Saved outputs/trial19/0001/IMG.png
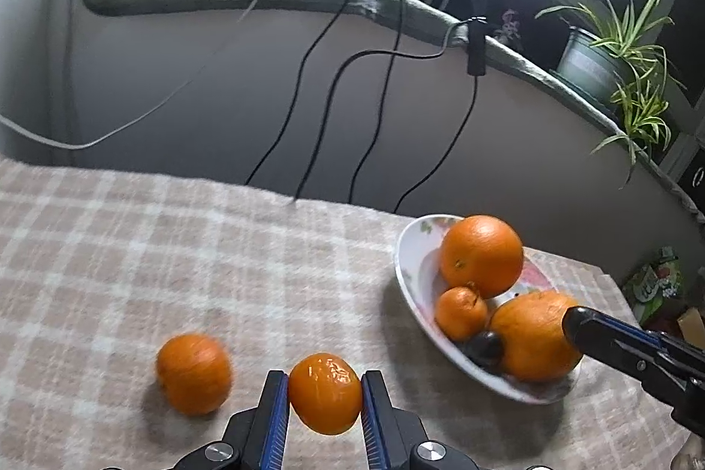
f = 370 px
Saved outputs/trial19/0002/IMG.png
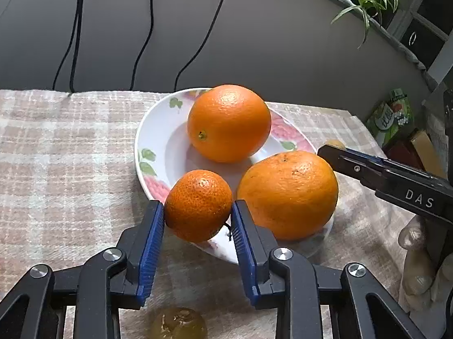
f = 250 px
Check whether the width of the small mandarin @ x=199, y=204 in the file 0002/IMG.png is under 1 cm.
no
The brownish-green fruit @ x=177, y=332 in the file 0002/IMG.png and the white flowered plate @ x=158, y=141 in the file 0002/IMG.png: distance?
13.6 cm
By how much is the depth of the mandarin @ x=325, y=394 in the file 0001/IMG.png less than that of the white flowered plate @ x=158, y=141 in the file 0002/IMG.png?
8.0 cm
